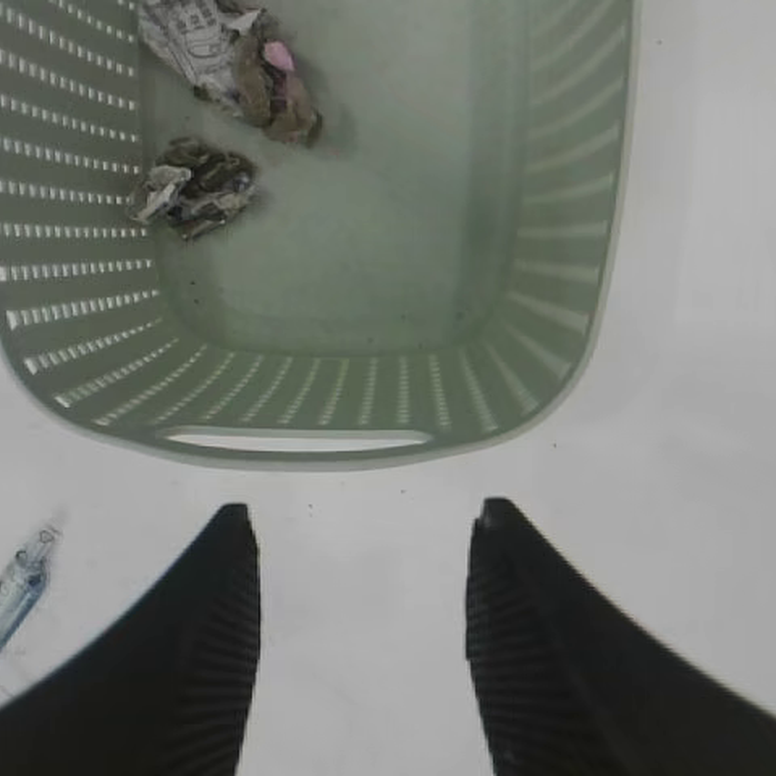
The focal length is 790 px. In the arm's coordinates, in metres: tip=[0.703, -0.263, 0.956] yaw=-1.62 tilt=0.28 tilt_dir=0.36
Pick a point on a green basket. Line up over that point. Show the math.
Green basket: pixel (400, 307)
Going straight down, the gripper lands at: (397, 360)
Error right in the picture ≈ 0.000 m
Error up in the picture ≈ 0.016 m
Picture right, in the arm's axes = (cos(yaw), sin(yaw)) = (cos(-1.62), sin(-1.62)) = (-0.049, -0.999)
Picture up, in the arm's axes = (-sin(yaw), cos(yaw)) = (0.999, -0.049)
Move = error right · picture right + error up · picture up = 0.000 · (-0.049, -0.999) + 0.016 · (0.999, -0.049) = (0.016, -0.001) m
Target = tip + move = (0.703, -0.263) + (0.016, -0.001) = (0.719, -0.264) m
Distance to move = √(0.016² + (-0.001)²) = 0.016 m
Lined up before moving (within 0.02 m)? 0.016 < 0.02, so yes
